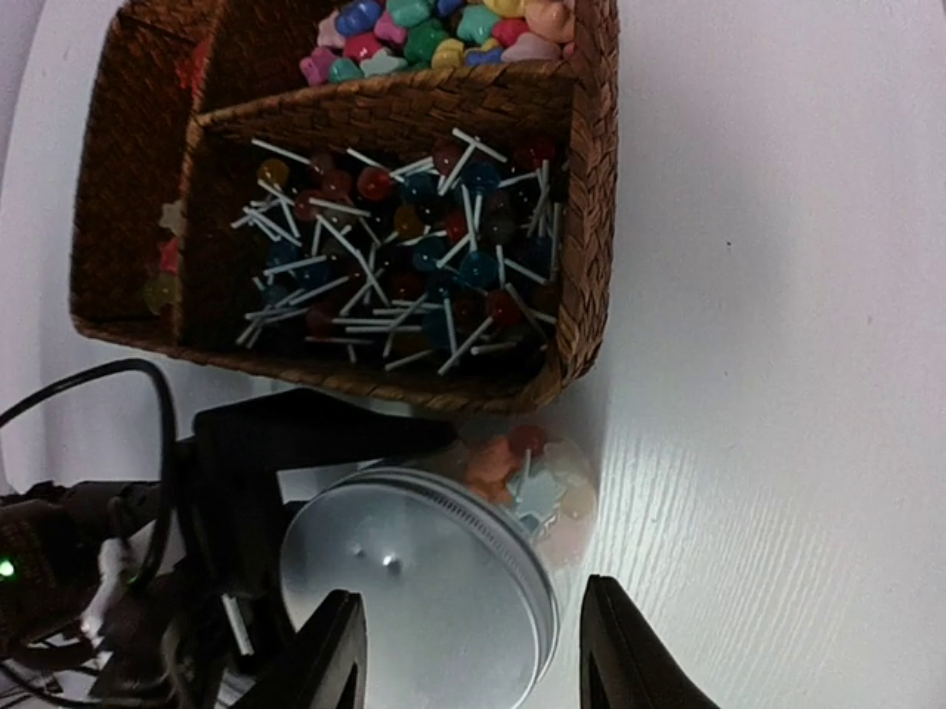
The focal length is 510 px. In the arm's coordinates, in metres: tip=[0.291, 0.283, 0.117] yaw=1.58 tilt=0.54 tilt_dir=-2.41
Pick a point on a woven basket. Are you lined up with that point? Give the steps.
Woven basket: pixel (150, 129)
Where the gripper would land: (494, 567)
Gap right in the image ≈ -0.231 m
Gap up in the image ≈ 0.181 m
Image right, in the arm's axes = (cos(yaw), sin(yaw)) = (cos(1.58), sin(1.58)) = (-0.009, 1.000)
Image up, in the arm's axes = (-sin(yaw), cos(yaw)) = (-1.000, -0.009)
Move = gap right × image right + gap up × image up = -0.231 × (-0.009, 1.000) + 0.181 × (-1.000, -0.009) = (-0.179, -0.233) m
Target = tip + move = (0.291, 0.283) + (-0.179, -0.233) = (0.112, 0.050) m
Length of the move = √((-0.179)² + (-0.233)²) = 0.294 m
Lined up (within 0.02 m)? 0.294 ≥ 0.02, so no
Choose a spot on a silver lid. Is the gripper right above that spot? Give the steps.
Silver lid: pixel (461, 612)
Where the gripper would land: (494, 567)
Gap right in the image ≈ -0.008 m
Gap up in the image ≈ -0.016 m
Image right, in the arm's axes = (cos(yaw), sin(yaw)) = (cos(1.58), sin(1.58)) = (-0.009, 1.000)
Image up, in the arm's axes = (-sin(yaw), cos(yaw)) = (-1.000, -0.009)
Move = gap right × image right + gap up × image up = -0.008 × (-0.009, 1.000) + (-0.016) × (-1.000, -0.009) = (0.016, -0.008) m
Target = tip + move = (0.291, 0.283) + (0.016, -0.008) = (0.307, 0.275) m
Length of the move = √(0.016² + (-0.008)²) = 0.018 m
Lined up (within 0.02 m)? 0.018 < 0.02, so yes
